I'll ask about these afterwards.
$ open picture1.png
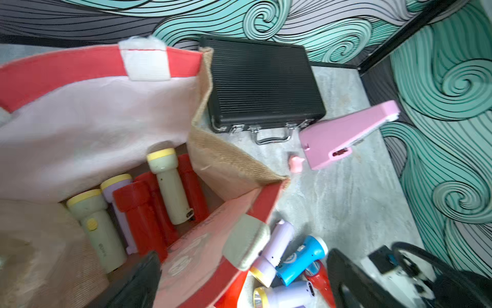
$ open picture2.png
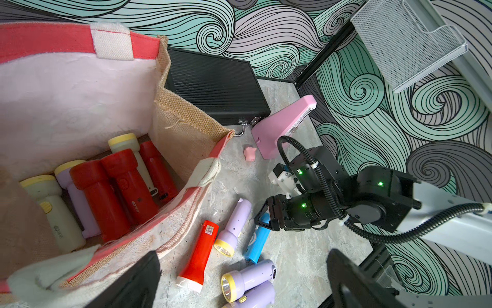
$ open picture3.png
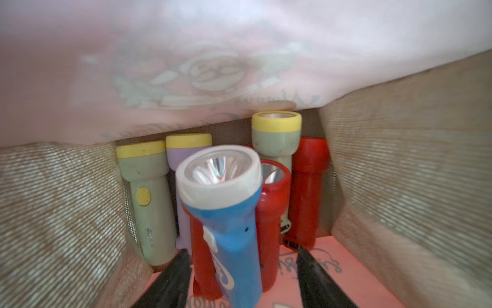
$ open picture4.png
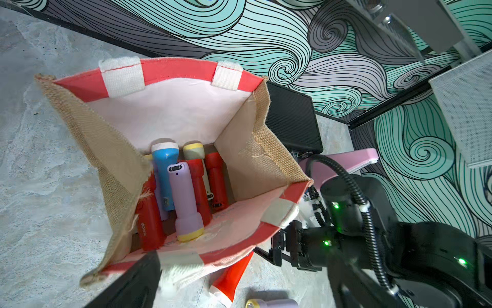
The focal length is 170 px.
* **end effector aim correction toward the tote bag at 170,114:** 11.9 cm left / 1.8 cm up.
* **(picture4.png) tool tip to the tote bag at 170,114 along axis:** 22.2 cm.
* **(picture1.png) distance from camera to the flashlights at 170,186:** 29.2 cm.
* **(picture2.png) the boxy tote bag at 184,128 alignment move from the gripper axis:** 8.1 cm left / 1.4 cm up.
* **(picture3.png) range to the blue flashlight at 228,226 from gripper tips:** 1.6 cm.
